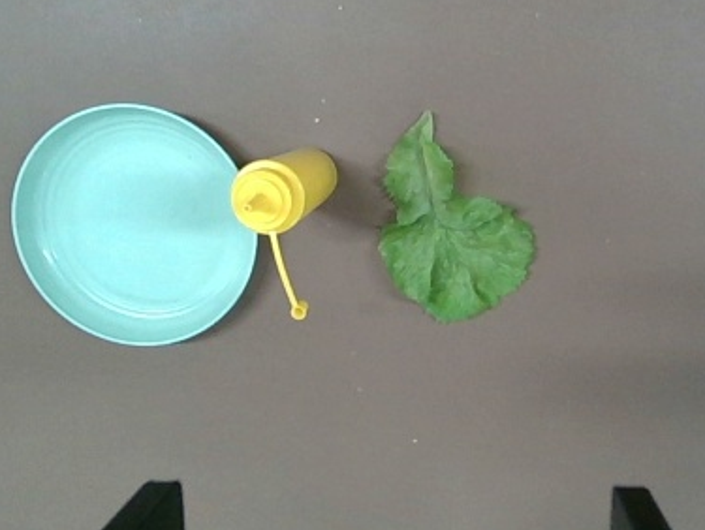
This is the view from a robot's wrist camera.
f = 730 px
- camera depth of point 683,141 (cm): 55.5
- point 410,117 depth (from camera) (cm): 58.3
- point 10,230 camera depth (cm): 65.5
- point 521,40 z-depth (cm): 55.5
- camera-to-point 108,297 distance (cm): 64.6
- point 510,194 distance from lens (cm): 58.6
